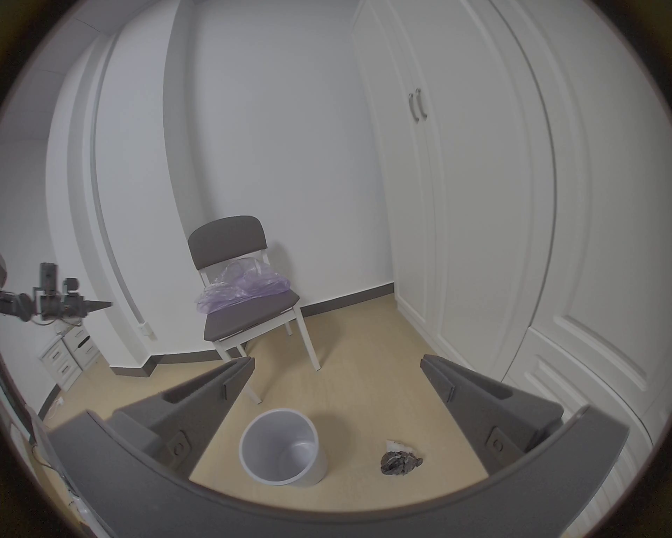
the spot at 336,434 camera distance: 21.0 inches.
sensor-to-spot at 479,220 distance: 15.7 inches.
the spot at 314,190/the spot at 228,249 farther from lens: The spot at 314,190.
